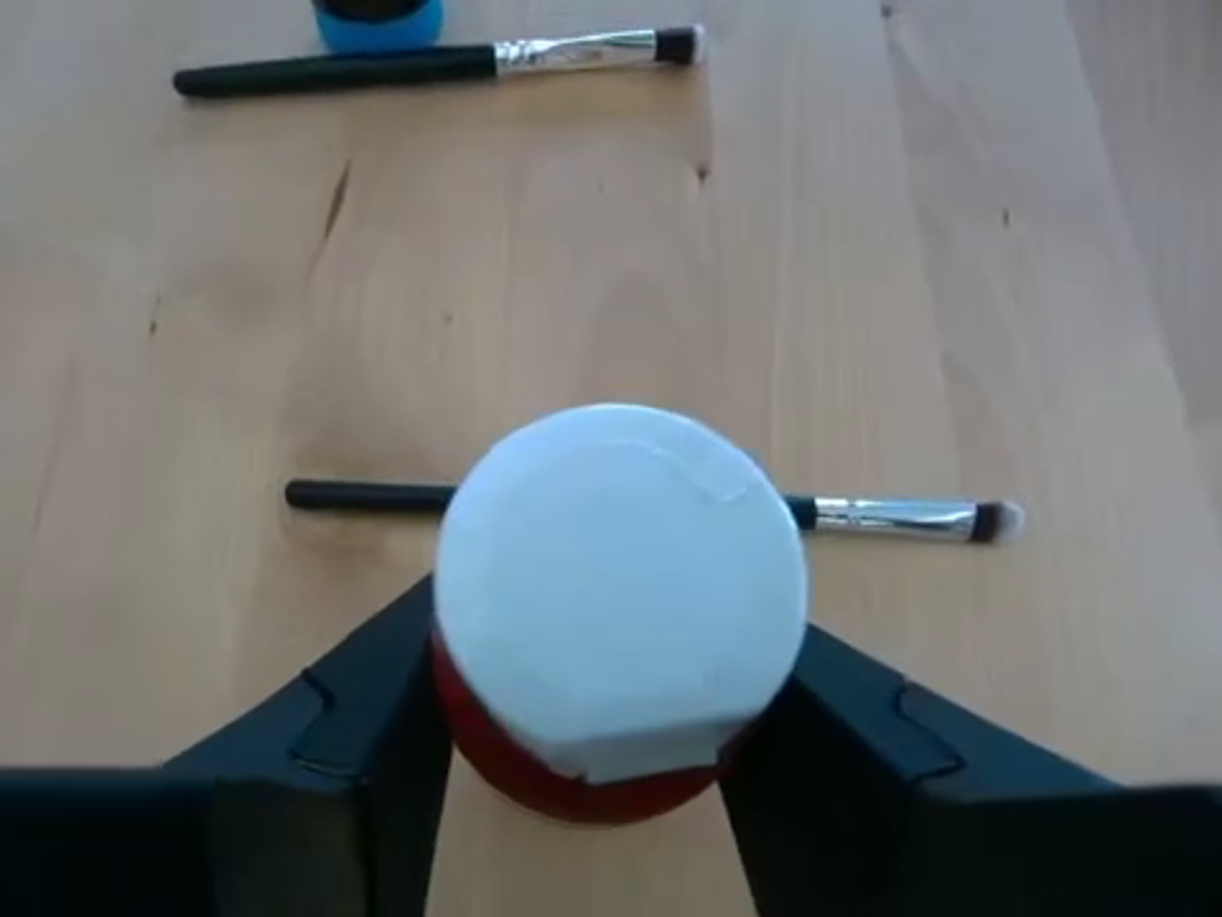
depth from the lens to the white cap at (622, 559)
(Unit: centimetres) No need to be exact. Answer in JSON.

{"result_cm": 6}

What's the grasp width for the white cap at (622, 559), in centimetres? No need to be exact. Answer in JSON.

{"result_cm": 3}

